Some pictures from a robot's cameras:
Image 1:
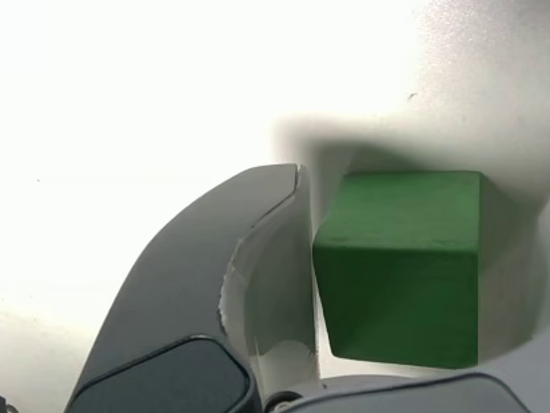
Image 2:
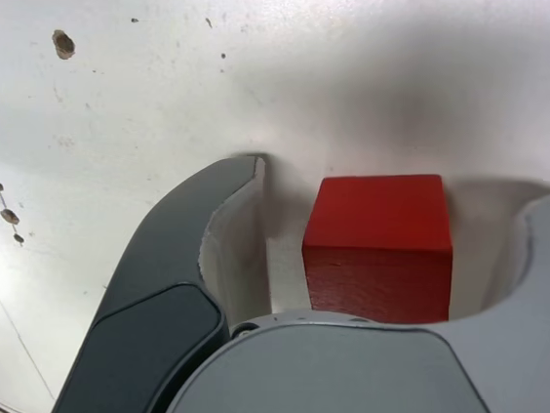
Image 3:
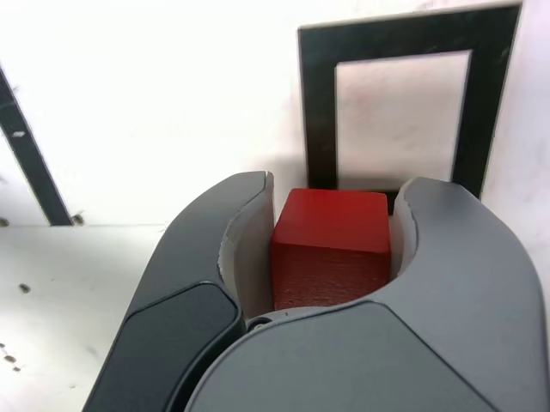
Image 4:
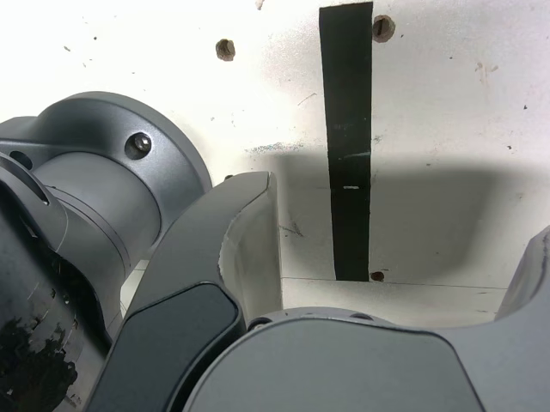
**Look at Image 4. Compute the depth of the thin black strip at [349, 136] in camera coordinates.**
0.156 m

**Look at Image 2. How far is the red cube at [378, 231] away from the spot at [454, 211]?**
0.041 m

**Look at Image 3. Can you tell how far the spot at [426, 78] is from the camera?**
0.163 m

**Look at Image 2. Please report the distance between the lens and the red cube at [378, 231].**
0.113 m

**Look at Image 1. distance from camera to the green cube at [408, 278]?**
0.122 m

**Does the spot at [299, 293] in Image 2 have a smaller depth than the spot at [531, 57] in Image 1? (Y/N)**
N

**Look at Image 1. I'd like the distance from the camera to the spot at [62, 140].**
0.195 m

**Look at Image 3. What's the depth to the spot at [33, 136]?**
0.210 m

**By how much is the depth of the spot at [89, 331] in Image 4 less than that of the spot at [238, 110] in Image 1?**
0.033 m

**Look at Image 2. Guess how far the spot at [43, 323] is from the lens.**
0.267 m

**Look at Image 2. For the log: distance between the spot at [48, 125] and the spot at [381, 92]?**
0.140 m

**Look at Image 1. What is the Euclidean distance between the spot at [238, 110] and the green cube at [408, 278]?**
0.076 m

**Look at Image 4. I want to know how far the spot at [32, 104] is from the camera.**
0.177 m

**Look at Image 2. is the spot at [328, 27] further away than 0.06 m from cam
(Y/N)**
Y

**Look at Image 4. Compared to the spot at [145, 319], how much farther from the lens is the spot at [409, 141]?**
0.082 m

